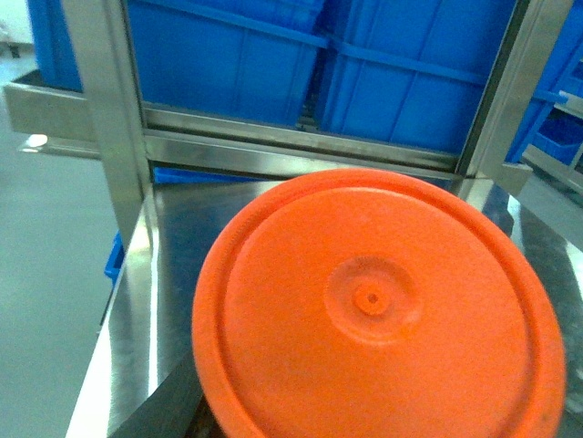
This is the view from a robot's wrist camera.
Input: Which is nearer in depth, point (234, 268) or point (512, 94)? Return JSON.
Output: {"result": "point (234, 268)"}
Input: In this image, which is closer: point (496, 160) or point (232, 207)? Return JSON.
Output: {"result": "point (232, 207)"}
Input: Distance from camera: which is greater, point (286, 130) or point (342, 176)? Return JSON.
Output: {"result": "point (286, 130)"}
